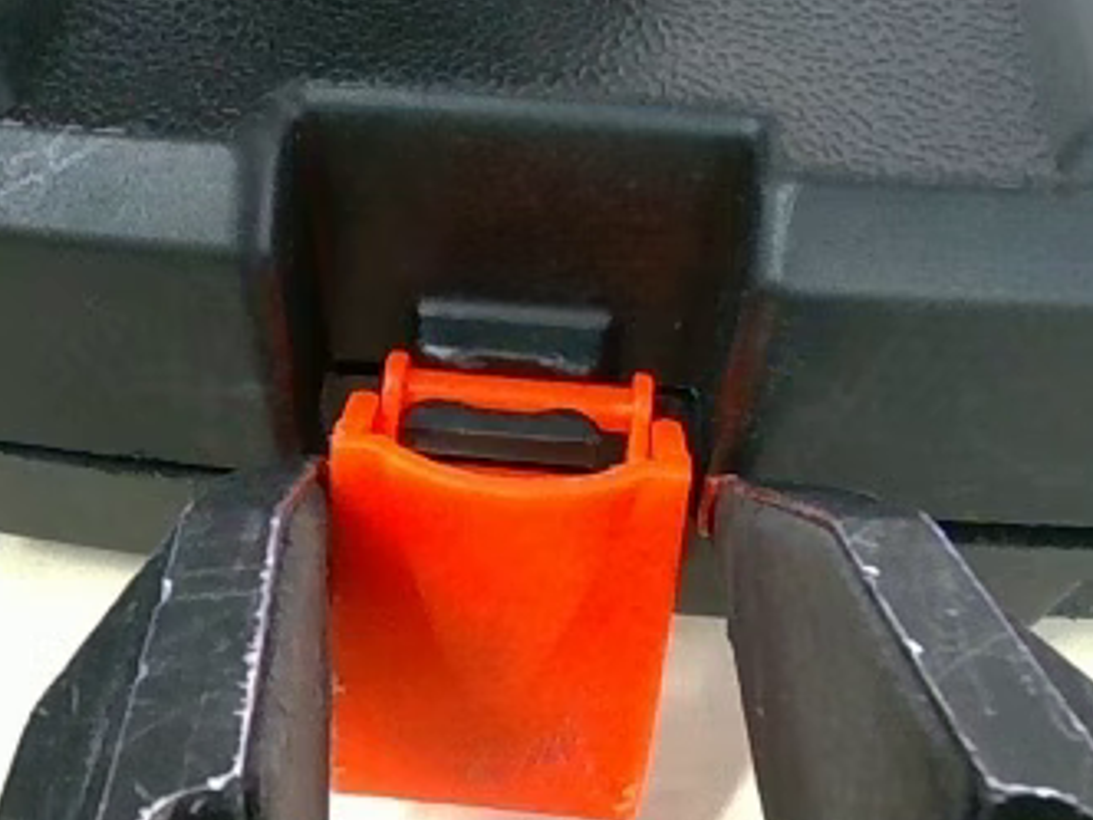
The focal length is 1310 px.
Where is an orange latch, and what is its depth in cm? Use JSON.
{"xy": [505, 591], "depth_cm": 10.2}
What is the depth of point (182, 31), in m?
0.104
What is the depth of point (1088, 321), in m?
0.094
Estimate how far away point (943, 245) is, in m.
0.094
